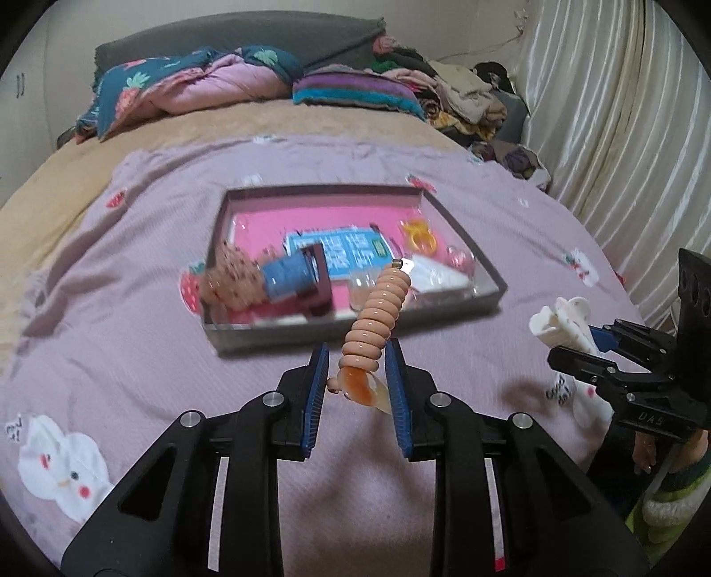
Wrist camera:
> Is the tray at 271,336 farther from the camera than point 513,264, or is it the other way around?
Point 513,264
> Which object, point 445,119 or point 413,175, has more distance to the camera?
Point 445,119
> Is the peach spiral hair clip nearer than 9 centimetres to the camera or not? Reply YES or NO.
NO
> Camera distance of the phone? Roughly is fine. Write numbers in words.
No phone visible
